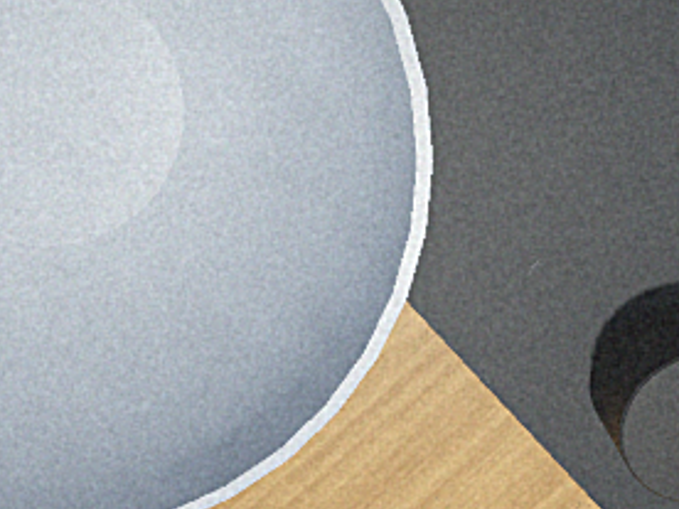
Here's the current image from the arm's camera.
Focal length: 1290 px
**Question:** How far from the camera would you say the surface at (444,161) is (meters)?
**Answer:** 0.321 meters

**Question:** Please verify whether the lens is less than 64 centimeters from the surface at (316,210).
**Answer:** yes

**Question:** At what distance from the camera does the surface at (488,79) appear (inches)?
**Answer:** 12.4 inches

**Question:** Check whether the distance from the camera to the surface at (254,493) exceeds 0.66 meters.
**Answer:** no

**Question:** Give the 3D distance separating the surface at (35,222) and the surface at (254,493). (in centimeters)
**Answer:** 9.7 centimeters

